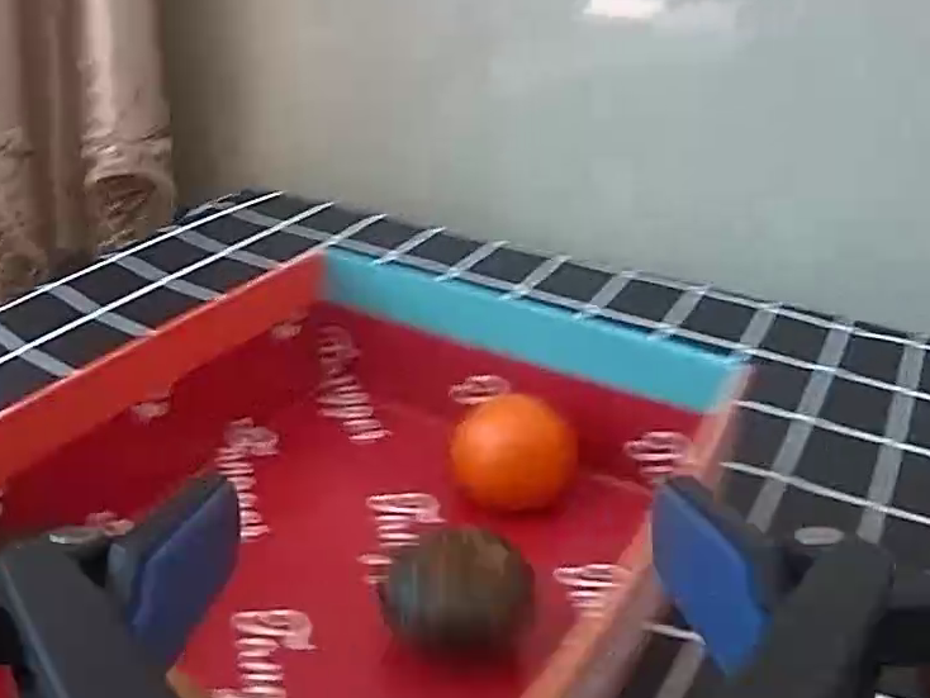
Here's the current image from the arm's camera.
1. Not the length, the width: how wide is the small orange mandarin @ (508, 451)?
Maybe 3.9cm.
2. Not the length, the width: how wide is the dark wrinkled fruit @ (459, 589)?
Maybe 3.9cm.
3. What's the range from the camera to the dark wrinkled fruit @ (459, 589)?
Looks like 22.5cm.
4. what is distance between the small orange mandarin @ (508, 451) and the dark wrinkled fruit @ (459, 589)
That's roughly 6.4cm.
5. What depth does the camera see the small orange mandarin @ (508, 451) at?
28.2cm.
